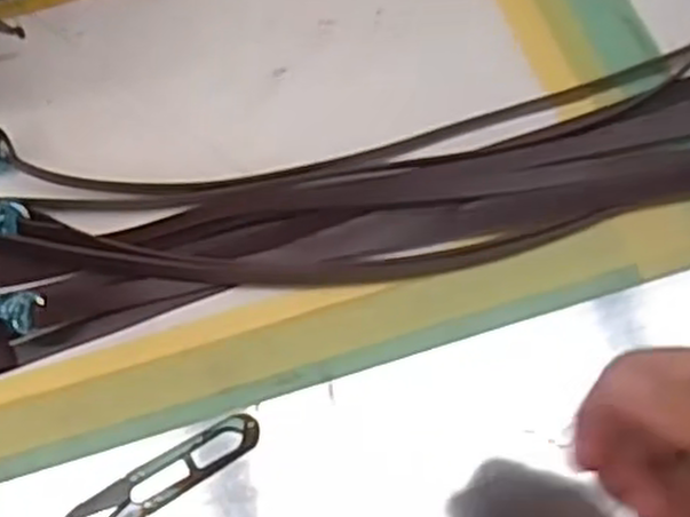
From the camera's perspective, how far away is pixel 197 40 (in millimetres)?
509

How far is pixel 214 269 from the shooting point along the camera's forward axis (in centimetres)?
44.9

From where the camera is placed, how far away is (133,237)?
17.32 inches

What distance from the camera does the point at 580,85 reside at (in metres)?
0.51

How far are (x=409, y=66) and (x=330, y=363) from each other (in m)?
0.18

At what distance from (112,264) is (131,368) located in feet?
0.18

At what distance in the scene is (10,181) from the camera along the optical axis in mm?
456

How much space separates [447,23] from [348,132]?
100 millimetres

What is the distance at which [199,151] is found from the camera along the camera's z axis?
47.4 cm

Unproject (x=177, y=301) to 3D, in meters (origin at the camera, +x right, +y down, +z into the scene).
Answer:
(-0.089, 0.023, 0.444)

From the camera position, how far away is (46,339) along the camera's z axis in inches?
16.91

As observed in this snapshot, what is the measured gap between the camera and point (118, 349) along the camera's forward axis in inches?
16.98

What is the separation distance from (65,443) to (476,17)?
34.2 cm

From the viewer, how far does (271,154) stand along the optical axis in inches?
18.82

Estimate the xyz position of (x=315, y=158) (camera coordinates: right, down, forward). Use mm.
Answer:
(-18, -56, 479)

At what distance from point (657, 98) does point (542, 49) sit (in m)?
0.07

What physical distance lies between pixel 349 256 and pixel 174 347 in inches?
4.14

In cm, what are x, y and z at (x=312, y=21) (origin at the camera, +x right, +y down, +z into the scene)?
(-2.1, -14.3, 52.2)
